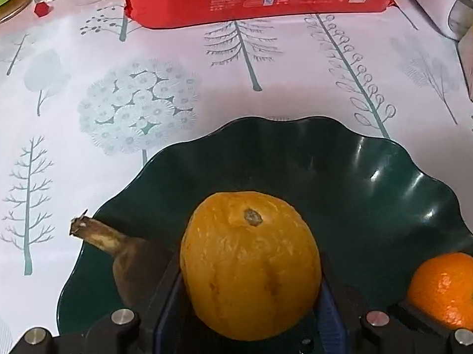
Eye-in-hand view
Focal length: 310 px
Seen from the wrist camera, is moving the dark green wavy plate at [372, 210] toward the wrinkled yellow-orange fruit at [251, 268] a move to the right or to the left? left
For the dark green wavy plate at [372, 210] to reach the wrinkled yellow-orange fruit at [251, 268], which depth direction relative to the camera is needed: farther or closer? closer
Is the wrinkled yellow-orange fruit at [251, 268] too wide for the fingers, given they open to 11 centimetres? Nope
